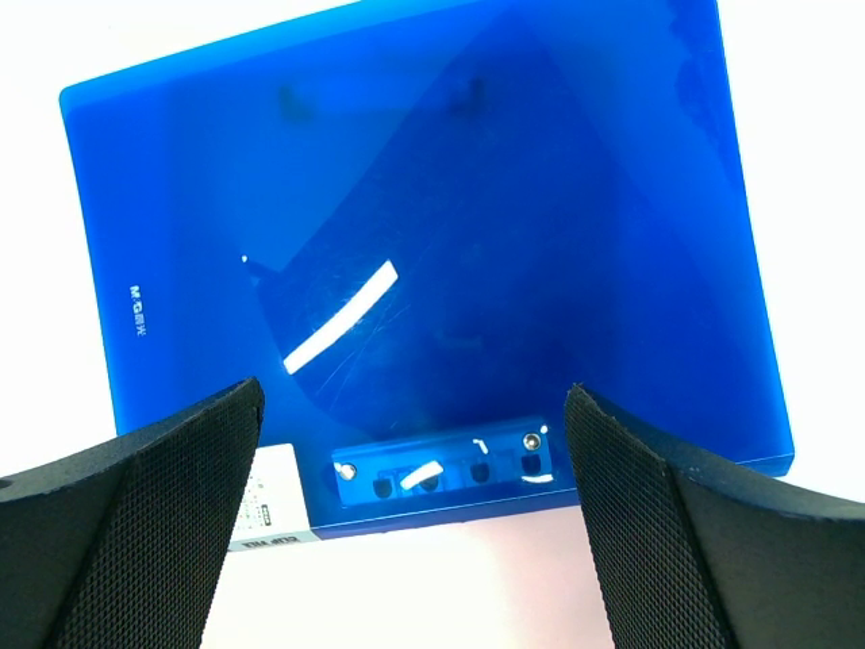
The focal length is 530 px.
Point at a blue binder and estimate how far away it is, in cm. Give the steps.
Pixel: (427, 215)
Opposite edges: (101, 319), (746, 207)
Size in pixels = √((746 - 101)² + (319 - 207)²) = 655 px
True size ≈ 31.0 cm
Distance = focal length × true size / size in pixels = 530 × 31.0 / 655 = 25.1 cm
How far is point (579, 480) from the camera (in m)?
0.134
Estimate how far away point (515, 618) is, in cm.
25.6
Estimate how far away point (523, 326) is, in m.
0.242
